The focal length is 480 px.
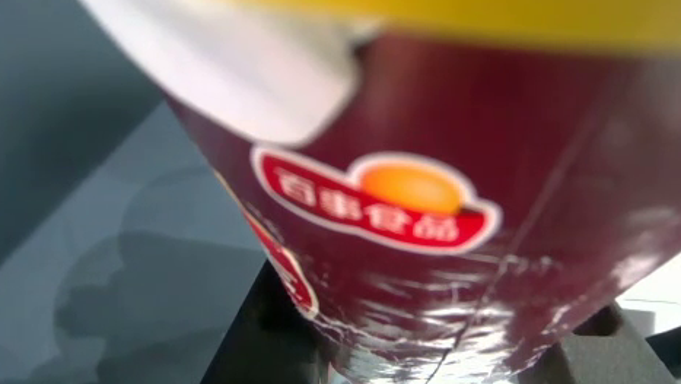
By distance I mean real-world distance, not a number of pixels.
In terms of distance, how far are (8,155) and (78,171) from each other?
0.034 meters

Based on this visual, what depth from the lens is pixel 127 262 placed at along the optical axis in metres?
0.247

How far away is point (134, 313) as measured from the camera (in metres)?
0.234

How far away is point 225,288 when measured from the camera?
0.252 meters

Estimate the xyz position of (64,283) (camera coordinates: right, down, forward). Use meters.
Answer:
(-0.130, 0.044, 0.235)

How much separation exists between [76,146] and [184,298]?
10.7 centimetres

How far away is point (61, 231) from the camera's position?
0.249m

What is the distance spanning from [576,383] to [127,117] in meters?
0.282

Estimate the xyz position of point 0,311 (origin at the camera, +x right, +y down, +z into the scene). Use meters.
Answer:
(-0.152, 0.054, 0.223)

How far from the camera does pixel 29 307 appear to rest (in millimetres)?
227

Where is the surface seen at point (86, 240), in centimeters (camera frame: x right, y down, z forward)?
(-12.7, 2.5, 24.9)

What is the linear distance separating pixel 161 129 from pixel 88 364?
0.136 meters

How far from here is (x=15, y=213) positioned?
0.816ft

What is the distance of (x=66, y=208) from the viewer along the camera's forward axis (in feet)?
0.840

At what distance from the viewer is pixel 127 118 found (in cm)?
29.0

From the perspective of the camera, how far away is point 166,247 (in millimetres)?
255

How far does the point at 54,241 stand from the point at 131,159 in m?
0.059

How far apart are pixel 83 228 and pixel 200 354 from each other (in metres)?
0.088
